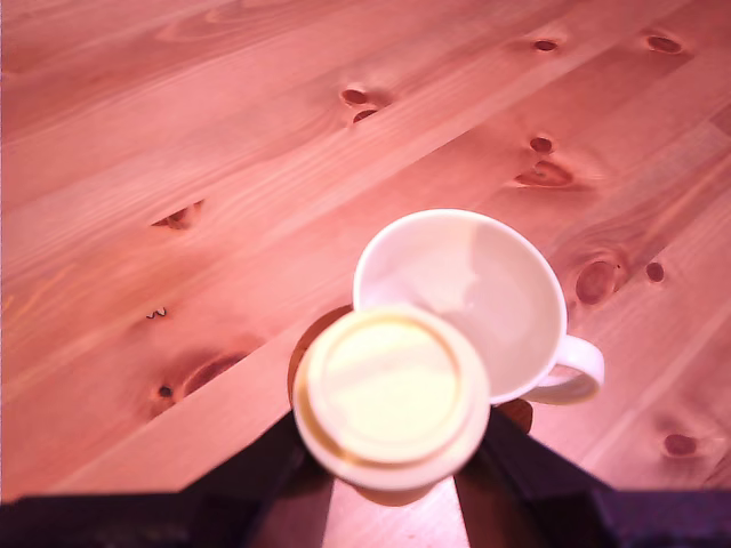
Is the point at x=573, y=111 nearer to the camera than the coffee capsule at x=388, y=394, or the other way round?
coffee capsule at x=388, y=394
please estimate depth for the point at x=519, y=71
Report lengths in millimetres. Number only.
368
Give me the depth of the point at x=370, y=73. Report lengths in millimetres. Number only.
345
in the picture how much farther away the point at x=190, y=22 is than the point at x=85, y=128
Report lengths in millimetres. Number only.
52
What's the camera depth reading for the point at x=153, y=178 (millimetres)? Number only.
281
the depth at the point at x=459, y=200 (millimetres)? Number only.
306
